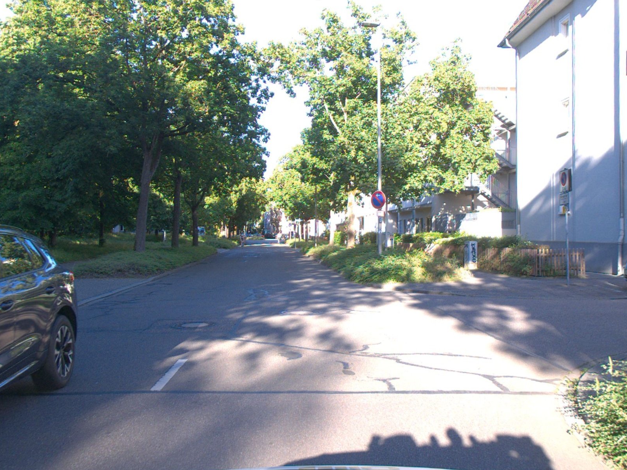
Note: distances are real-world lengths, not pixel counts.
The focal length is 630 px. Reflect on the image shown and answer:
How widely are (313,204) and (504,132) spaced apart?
18447 millimetres

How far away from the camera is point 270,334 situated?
9397mm

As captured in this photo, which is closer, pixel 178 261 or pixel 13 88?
pixel 13 88

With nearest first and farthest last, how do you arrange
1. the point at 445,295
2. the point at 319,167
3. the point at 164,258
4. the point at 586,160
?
the point at 445,295, the point at 586,160, the point at 164,258, the point at 319,167

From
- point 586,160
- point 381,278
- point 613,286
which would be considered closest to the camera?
point 613,286

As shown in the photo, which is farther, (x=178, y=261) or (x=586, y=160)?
(x=178, y=261)

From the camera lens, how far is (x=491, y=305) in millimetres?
12823

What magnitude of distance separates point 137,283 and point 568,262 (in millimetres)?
13302

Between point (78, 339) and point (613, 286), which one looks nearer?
point (78, 339)

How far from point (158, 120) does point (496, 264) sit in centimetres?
1472

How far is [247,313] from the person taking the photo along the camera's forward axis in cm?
1165

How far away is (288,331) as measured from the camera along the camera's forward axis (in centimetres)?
956

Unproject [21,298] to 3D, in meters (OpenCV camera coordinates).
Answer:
(-2.53, 0.52, 5.51)

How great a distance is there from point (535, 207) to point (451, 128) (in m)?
6.14

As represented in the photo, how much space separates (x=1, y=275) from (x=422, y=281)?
578 inches

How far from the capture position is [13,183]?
31.8 meters

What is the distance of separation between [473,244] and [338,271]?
5.48m

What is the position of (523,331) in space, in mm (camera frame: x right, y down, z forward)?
(3214, 1414, 9660)

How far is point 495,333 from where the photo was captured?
31.0 feet

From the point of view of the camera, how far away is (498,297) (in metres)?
14.3

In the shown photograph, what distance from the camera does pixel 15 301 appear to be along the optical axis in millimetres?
5216

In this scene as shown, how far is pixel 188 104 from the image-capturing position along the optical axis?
24.4 m

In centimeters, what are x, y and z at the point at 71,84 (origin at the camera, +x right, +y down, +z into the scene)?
(-1114, -662, 2910)
